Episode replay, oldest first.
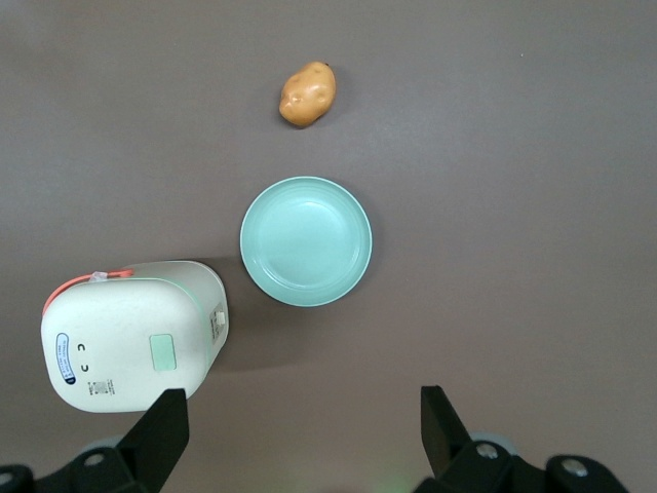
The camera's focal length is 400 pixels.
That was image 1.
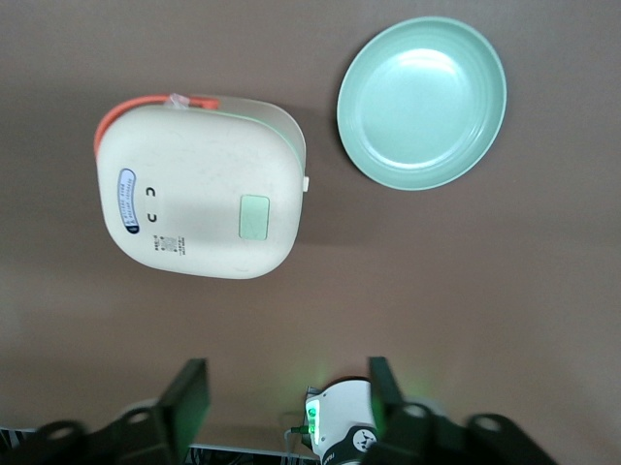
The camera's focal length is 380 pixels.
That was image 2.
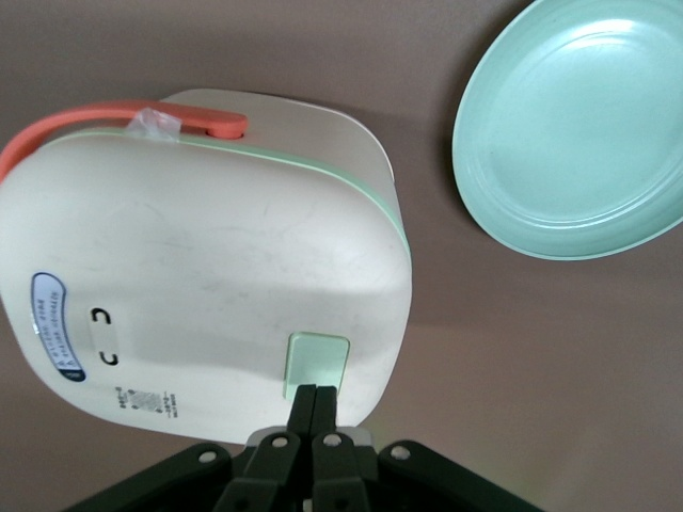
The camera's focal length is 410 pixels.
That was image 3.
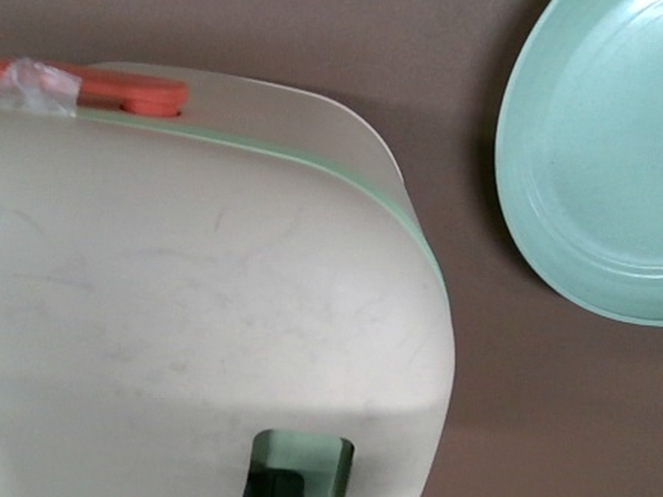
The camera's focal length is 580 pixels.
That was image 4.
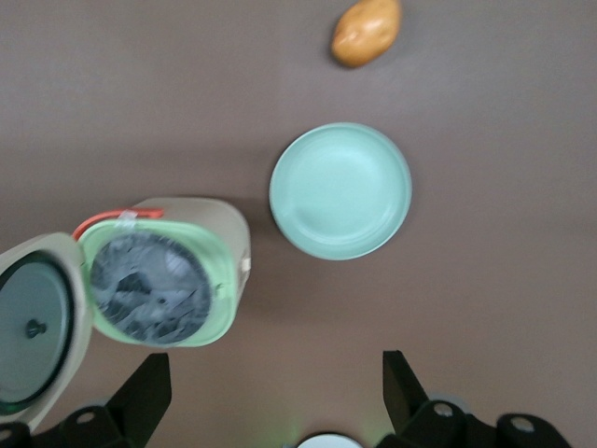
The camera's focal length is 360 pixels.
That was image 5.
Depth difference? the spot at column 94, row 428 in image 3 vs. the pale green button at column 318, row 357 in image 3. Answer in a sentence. Relative to the camera, the spot at column 94, row 428 in image 3 is deeper than the pale green button at column 318, row 357 in image 3 by 0.335 m.
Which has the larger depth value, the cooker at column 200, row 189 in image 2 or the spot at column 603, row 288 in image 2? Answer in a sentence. Of the cooker at column 200, row 189 in image 2 and the spot at column 603, row 288 in image 2, the more distant from the viewpoint is the spot at column 603, row 288 in image 2.
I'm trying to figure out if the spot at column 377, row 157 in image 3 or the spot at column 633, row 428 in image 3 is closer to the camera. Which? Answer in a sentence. Out of the spot at column 377, row 157 in image 3 and the spot at column 633, row 428 in image 3, closest to the camera is the spot at column 377, row 157 in image 3.
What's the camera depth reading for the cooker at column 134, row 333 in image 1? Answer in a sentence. The distance between the lens and the cooker at column 134, row 333 in image 1 is 0.453 m.
